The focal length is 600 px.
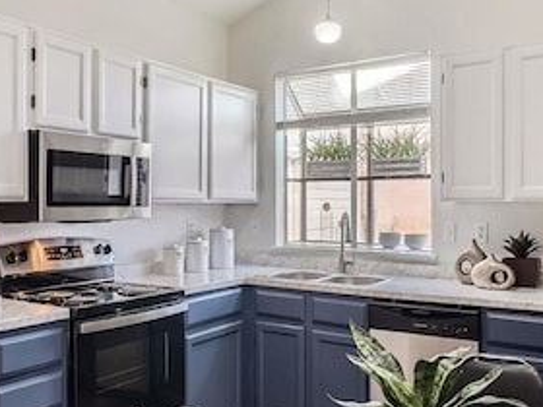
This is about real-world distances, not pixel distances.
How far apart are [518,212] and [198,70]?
94.4 inches

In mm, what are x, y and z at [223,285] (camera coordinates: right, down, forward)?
(-283, 489, 3568)

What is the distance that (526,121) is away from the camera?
3.07 meters

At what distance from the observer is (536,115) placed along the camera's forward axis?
3043 millimetres

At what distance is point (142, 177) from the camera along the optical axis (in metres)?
3.44

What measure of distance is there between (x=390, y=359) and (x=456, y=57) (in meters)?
2.39

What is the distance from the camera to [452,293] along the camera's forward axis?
3.06 m

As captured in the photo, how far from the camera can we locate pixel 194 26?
4361mm

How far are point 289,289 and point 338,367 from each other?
1.72 feet

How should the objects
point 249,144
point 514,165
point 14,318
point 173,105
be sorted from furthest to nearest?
point 249,144 > point 173,105 > point 514,165 > point 14,318

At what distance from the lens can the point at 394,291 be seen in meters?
3.19

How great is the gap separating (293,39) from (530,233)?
2.12 meters

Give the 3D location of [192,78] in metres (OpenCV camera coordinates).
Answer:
(-0.50, -0.80, 3.85)

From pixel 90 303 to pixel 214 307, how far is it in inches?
36.5

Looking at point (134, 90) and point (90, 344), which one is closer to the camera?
point (90, 344)

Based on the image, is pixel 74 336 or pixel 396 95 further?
pixel 396 95

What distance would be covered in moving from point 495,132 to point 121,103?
203 centimetres

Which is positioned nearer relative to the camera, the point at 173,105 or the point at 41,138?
the point at 41,138

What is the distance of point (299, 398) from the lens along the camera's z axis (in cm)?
354

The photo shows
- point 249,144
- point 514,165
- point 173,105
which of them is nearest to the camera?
point 514,165

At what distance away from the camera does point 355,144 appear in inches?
166

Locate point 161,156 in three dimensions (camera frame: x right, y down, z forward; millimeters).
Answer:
(-666, -289, 3643)

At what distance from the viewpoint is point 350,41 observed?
4.12 metres
